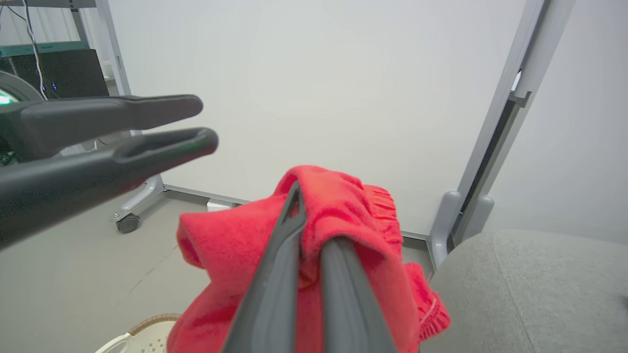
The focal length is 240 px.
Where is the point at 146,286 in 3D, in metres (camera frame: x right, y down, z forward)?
(-0.429, 0.287, 0.611)

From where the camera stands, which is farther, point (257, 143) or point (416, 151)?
point (257, 143)

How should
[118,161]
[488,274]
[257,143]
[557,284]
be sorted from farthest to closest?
[257,143]
[488,274]
[557,284]
[118,161]

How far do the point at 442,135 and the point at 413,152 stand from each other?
0.076 metres

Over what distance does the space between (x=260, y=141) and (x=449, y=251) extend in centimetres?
64.2

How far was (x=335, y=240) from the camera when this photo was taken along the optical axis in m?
0.071

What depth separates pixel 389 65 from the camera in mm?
518

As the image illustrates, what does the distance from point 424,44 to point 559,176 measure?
44.8 centimetres

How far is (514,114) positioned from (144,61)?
94.2 centimetres

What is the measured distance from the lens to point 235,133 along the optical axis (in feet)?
2.293

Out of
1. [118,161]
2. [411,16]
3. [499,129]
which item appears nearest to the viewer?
[118,161]

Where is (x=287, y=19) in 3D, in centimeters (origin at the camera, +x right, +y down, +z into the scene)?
(-5.3, -34.7, 52.1)

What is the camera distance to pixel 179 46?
61.2 cm

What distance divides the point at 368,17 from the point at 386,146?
0.951ft

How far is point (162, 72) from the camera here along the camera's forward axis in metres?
0.660

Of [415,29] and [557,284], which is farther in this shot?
[415,29]

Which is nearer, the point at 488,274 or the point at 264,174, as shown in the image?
the point at 488,274

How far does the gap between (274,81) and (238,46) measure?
11.8 cm

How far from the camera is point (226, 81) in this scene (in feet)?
2.055

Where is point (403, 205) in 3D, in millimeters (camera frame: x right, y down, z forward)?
(259, 82, 678)

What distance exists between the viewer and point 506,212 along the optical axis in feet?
2.021

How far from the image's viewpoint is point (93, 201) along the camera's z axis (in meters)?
0.068

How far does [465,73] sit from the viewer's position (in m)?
0.488
